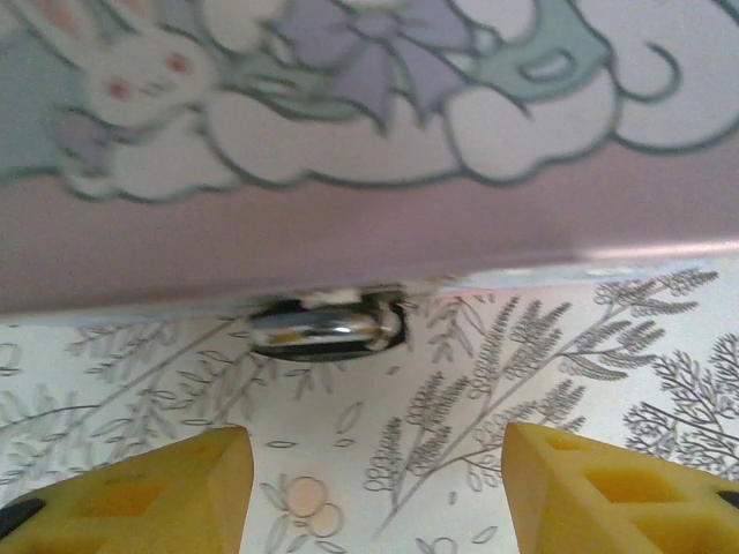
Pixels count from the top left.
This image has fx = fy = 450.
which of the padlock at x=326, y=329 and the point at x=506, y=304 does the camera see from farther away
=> point at x=506, y=304
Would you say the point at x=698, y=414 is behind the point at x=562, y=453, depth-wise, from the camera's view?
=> Yes
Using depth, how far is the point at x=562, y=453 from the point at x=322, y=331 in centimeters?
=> 4.5
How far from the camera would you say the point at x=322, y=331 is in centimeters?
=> 7.1
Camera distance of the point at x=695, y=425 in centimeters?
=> 11.6
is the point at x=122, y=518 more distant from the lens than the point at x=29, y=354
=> No
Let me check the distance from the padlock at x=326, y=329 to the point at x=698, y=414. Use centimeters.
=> 10.7
